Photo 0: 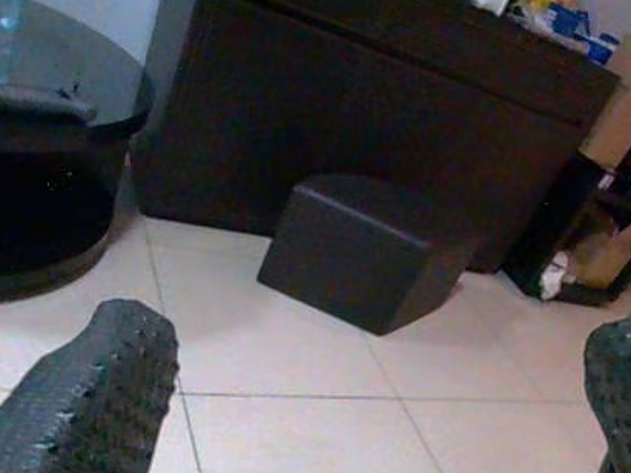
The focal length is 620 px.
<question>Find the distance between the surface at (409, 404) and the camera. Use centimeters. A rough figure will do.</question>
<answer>146 cm.</answer>
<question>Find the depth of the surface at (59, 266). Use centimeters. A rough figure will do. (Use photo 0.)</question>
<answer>128 cm.</answer>
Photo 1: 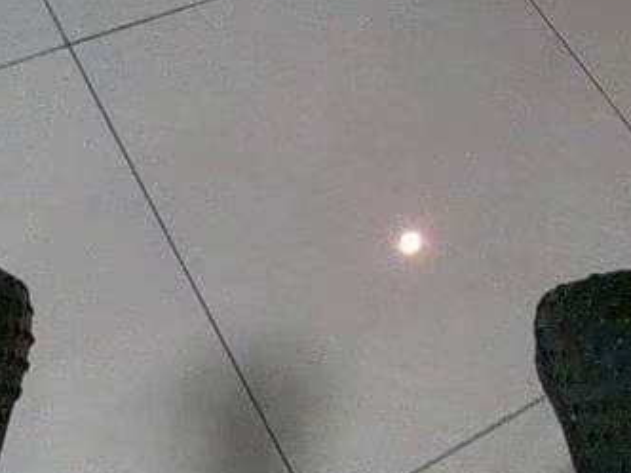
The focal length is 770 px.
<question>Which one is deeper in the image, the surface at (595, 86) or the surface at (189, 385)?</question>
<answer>The surface at (595, 86).</answer>
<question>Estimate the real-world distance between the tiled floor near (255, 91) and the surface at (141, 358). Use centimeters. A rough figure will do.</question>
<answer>31 cm.</answer>
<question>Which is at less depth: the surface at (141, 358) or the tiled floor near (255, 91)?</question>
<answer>The surface at (141, 358).</answer>
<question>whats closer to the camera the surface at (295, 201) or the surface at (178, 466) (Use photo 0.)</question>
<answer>The surface at (178, 466).</answer>
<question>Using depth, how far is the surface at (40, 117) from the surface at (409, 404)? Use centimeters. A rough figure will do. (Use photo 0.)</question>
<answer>99 cm.</answer>
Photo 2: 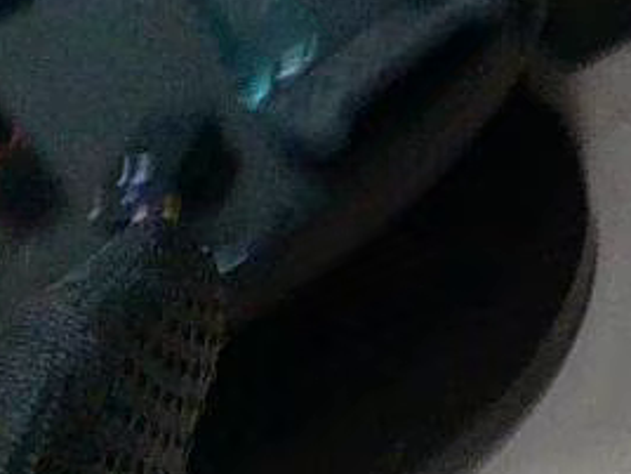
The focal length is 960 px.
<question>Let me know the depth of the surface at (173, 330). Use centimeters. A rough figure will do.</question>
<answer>9 cm.</answer>
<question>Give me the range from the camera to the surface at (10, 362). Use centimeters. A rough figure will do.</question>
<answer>8 cm.</answer>
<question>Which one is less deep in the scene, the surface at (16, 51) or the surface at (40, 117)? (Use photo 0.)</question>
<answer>The surface at (40, 117).</answer>
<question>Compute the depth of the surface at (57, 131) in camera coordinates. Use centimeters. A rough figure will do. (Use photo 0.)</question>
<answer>108 cm.</answer>
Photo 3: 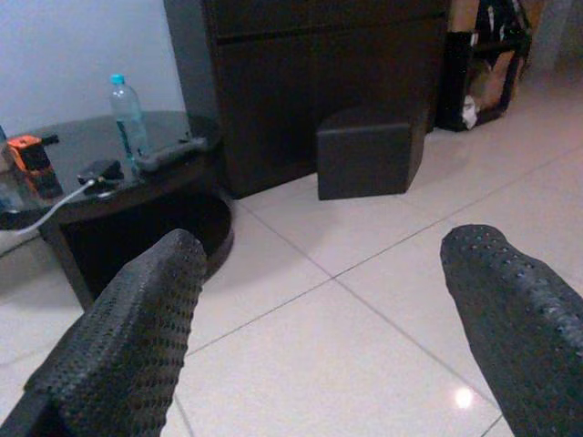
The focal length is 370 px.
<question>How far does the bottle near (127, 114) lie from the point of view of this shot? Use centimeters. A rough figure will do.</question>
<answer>93 cm.</answer>
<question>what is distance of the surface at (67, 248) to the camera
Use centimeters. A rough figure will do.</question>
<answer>86 cm.</answer>
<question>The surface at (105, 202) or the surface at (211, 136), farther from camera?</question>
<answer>The surface at (211, 136).</answer>
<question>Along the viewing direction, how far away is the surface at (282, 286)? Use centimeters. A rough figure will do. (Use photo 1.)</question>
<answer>74 cm.</answer>
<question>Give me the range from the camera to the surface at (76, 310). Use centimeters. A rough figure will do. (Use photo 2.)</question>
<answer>8 cm.</answer>
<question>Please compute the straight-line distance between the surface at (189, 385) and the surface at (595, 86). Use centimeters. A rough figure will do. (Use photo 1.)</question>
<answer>59 cm.</answer>
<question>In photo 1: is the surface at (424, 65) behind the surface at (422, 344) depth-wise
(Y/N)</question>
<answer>Y.</answer>
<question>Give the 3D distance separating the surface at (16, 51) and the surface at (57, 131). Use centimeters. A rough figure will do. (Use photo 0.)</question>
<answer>30 cm.</answer>
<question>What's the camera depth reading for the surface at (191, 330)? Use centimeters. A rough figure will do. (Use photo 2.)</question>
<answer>10 cm.</answer>
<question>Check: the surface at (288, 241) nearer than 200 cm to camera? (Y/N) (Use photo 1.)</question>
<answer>Y.</answer>
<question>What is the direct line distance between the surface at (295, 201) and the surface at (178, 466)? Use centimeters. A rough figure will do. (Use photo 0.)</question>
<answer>69 cm.</answer>
